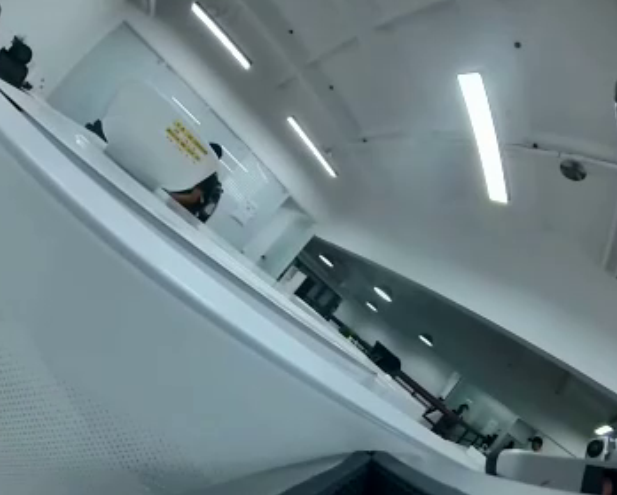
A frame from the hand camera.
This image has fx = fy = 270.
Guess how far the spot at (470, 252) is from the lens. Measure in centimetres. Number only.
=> 345.8
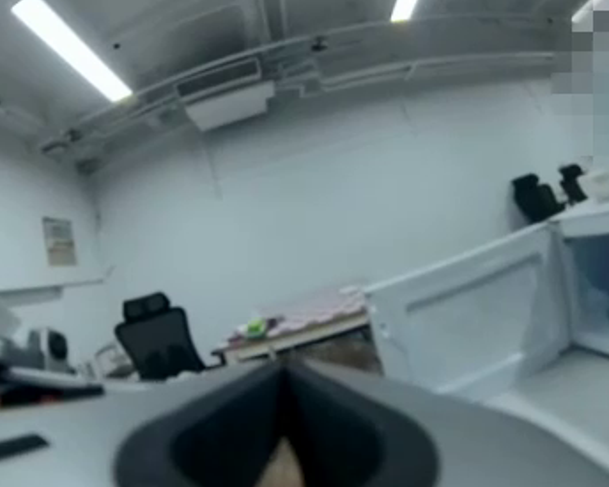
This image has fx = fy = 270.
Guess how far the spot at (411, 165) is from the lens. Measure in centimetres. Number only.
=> 321.7
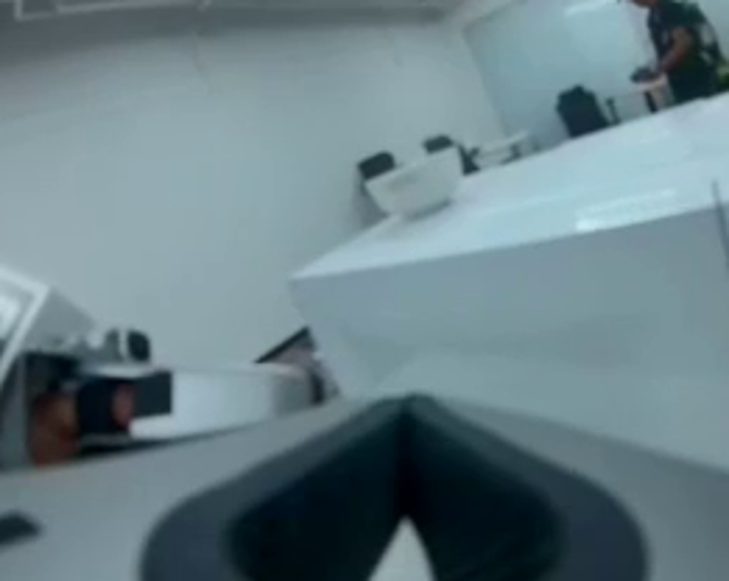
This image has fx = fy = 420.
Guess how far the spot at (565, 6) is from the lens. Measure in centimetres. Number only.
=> 393.9
